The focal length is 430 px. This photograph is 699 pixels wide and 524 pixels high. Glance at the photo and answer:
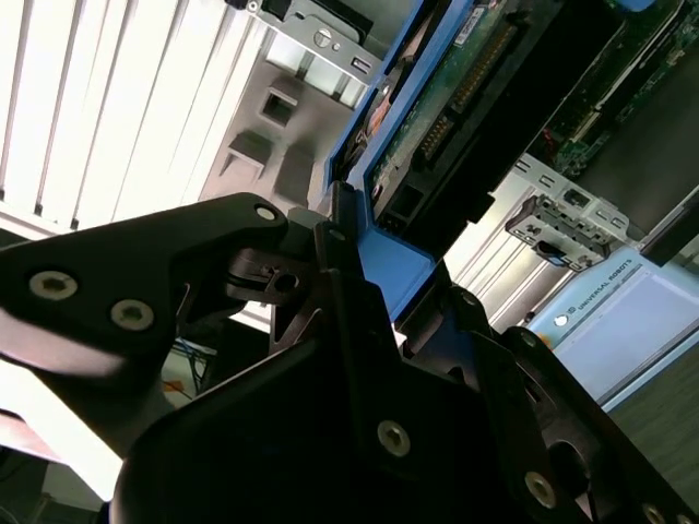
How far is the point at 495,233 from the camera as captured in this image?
1.672 feet

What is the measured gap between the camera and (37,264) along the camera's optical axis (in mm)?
69

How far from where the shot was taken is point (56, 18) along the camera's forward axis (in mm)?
389

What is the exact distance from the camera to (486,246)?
0.518 metres

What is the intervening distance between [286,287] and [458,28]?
0.102 metres

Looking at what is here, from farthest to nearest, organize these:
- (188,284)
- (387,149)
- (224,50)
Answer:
(224,50), (387,149), (188,284)

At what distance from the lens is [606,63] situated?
0.357 meters

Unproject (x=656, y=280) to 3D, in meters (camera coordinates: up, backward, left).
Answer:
(-0.024, -0.504, -0.364)

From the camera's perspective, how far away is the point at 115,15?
38.9 cm

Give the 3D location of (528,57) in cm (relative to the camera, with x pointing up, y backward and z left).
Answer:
(5.3, -11.2, -4.7)

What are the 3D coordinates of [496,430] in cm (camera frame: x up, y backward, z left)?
(-3.1, -7.8, -2.7)

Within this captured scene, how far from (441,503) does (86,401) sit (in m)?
0.056

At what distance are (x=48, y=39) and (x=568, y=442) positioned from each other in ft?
1.671

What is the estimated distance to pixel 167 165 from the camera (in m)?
0.462

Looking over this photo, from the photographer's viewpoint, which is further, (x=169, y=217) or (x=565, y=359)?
(x=565, y=359)

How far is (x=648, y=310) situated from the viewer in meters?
0.531

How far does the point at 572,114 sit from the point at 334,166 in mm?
257

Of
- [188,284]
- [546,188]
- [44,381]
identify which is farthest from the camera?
[546,188]

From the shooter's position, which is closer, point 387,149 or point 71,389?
point 71,389

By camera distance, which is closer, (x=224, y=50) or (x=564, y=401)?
(x=564, y=401)

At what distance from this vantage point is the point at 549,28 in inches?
4.27

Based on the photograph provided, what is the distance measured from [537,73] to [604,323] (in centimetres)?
52.1

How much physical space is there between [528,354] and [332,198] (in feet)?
0.257
